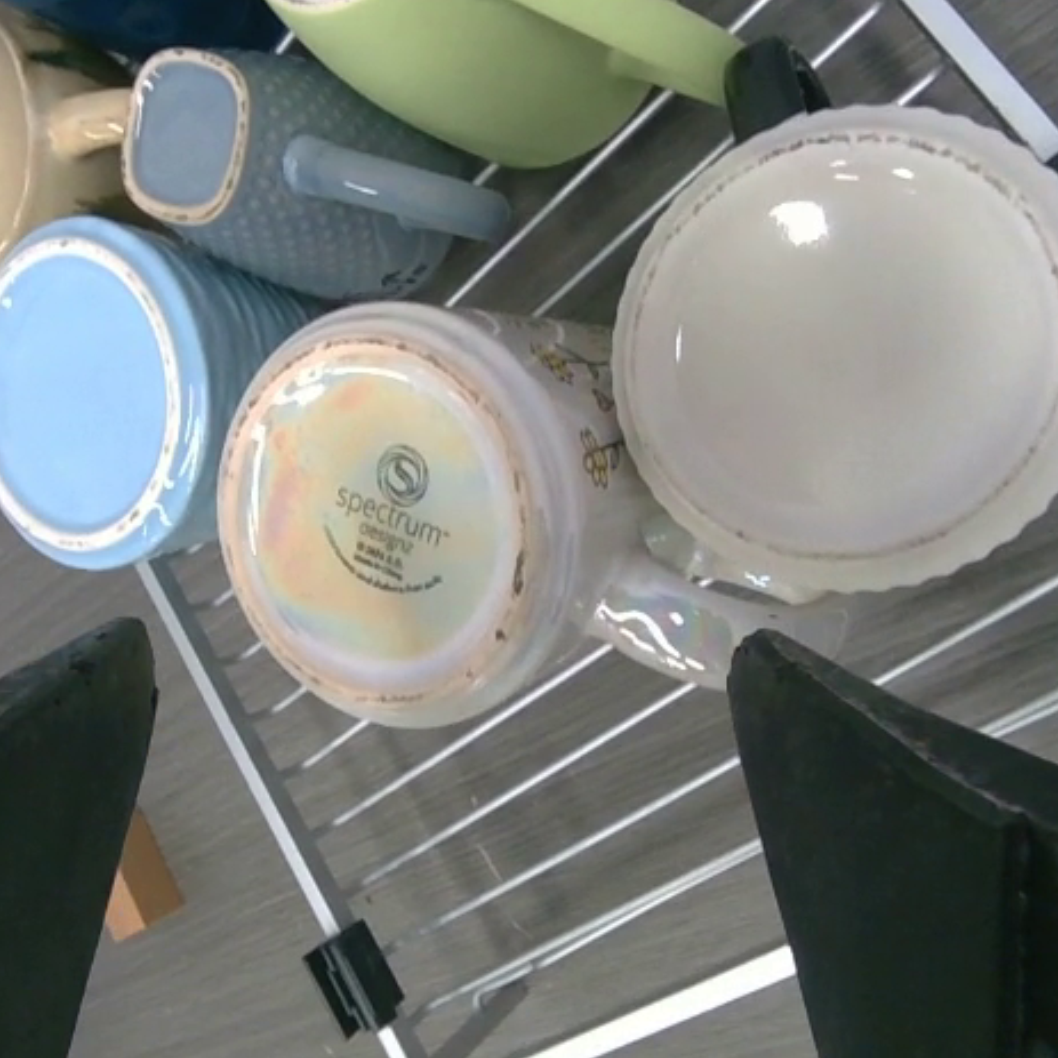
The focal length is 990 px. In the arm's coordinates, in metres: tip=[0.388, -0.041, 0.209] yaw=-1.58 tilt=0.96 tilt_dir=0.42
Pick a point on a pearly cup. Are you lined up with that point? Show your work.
Pearly cup: pixel (382, 515)
Where the gripper would land if it went straight down: (542, 619)
Offset right in the image ≈ -0.035 m
Offset up in the image ≈ 0.019 m
Image right, in the arm's axes = (cos(yaw), sin(yaw)) = (cos(-1.58), sin(-1.58)) = (-0.009, -1.000)
Image up, in the arm's axes = (-sin(yaw), cos(yaw)) = (1.000, -0.009)
Move = offset right × image right + offset up × image up = -0.035 × (-0.009, -1.000) + 0.019 × (1.000, -0.009) = (0.019, 0.035) m
New position = tip + move = (0.388, -0.041) + (0.019, 0.035) = (0.407, -0.006) m
Length of the move = √(0.019² + 0.035²) = 0.040 m
Lined up (within 0.02 m)? 0.040 ≥ 0.02, so no
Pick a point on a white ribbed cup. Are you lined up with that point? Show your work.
White ribbed cup: pixel (869, 341)
Where the gripper would land if it went straight down: (542, 619)
Offset right in the image ≈ 0.054 m
Offset up in the image ≈ 0.047 m
Image right, in the arm's axes = (cos(yaw), sin(yaw)) = (cos(-1.58), sin(-1.58)) = (-0.009, -1.000)
Image up, in the arm's axes = (-sin(yaw), cos(yaw)) = (1.000, -0.009)
Move = offset right × image right + offset up × image up = 0.054 × (-0.009, -1.000) + 0.047 × (1.000, -0.009) = (0.047, -0.054) m
New position = tip + move = (0.388, -0.041) + (0.047, -0.054) = (0.435, -0.095) m
Length of the move = √(0.047² + (-0.054)²) = 0.072 m
Lined up (within 0.02 m)? 0.072 ≥ 0.02, so no
